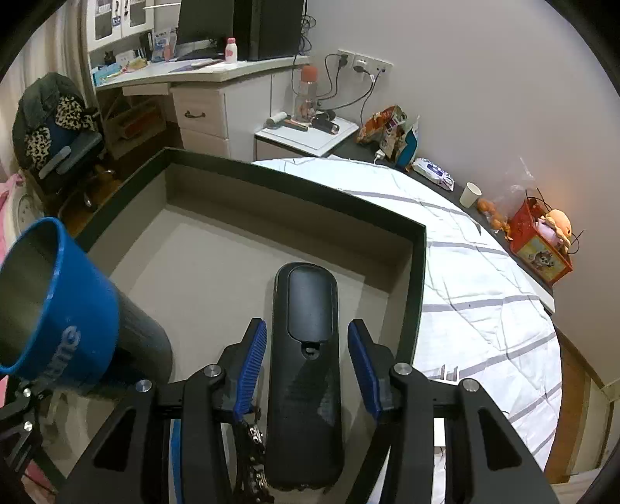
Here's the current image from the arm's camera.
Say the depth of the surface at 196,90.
Roughly 562 mm.
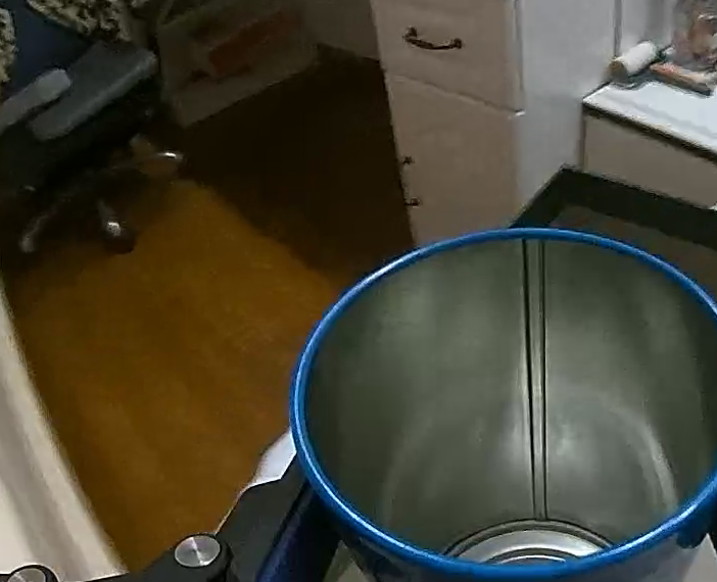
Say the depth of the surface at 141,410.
Roughly 1145 mm.
